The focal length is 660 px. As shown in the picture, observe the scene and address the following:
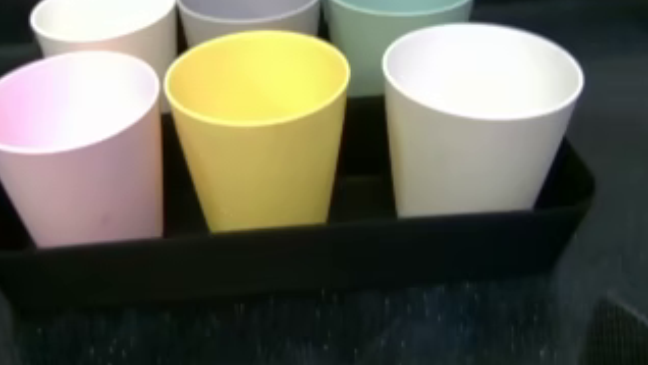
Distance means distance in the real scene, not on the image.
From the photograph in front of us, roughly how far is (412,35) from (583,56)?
8.50 inches

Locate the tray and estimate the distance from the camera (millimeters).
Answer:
[270, 266], 273 millimeters

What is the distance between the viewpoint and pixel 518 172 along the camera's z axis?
26.1 cm

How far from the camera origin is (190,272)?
10.61 inches

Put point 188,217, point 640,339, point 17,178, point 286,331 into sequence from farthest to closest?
point 188,217
point 286,331
point 17,178
point 640,339

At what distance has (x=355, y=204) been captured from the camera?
1.088 ft

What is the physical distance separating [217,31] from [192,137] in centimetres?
8.8

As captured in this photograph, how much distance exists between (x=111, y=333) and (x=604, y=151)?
10.51 inches

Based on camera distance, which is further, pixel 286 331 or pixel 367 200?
pixel 367 200

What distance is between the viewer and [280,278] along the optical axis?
0.279 metres

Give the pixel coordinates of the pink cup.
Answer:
(70, 147)

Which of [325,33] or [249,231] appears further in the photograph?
[325,33]

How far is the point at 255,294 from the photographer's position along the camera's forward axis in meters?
0.287

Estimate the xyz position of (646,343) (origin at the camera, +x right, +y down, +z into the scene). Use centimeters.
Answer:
(4.0, 2.0, 9.2)

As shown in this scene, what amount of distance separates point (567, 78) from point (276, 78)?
0.385ft

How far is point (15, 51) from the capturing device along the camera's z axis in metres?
0.472

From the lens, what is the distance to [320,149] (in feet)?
0.853

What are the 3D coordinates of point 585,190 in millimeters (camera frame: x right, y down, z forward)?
(104, 2, 285)

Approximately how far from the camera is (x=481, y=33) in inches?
11.29
